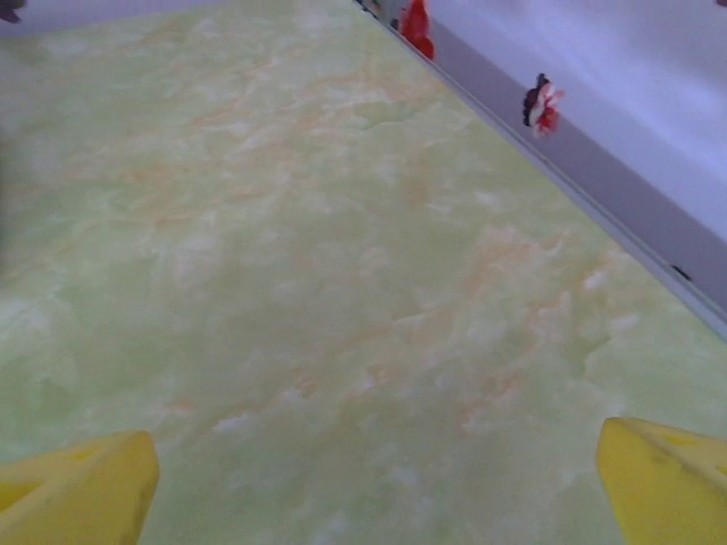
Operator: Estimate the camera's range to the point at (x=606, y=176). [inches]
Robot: Approximately 12.2 inches
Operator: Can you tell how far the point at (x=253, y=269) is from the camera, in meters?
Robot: Approximately 0.215 meters
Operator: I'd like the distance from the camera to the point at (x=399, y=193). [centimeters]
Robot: Approximately 25.2 centimeters
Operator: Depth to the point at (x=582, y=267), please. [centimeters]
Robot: Approximately 22.5 centimeters
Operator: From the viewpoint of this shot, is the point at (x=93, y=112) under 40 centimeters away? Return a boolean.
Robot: True
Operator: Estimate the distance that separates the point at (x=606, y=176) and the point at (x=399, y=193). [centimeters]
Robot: Approximately 16.4 centimeters
